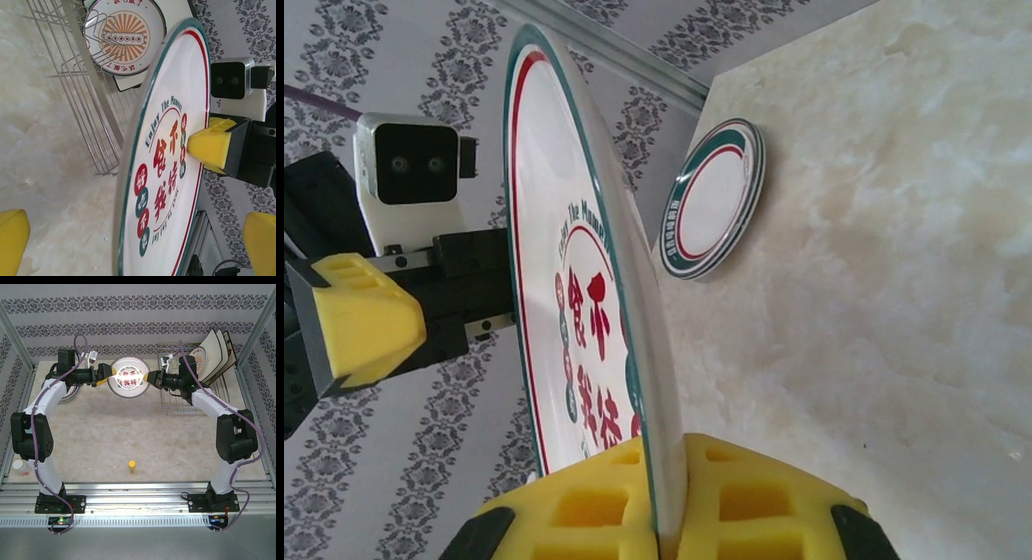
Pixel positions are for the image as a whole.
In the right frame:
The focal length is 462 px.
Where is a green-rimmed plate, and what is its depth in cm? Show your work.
Location: (714, 200)
Endpoints: (679, 277), (746, 120)
Size in pixels = √((746 - 679)² + (277 - 120)²) = 171 px
True size ≈ 19.2 cm
Distance from the camera = focal length × true size / size in pixels = 462 × 19.2 / 171 = 51.9 cm
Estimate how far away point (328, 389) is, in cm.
18.0
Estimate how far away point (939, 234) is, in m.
0.302
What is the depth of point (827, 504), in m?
0.064
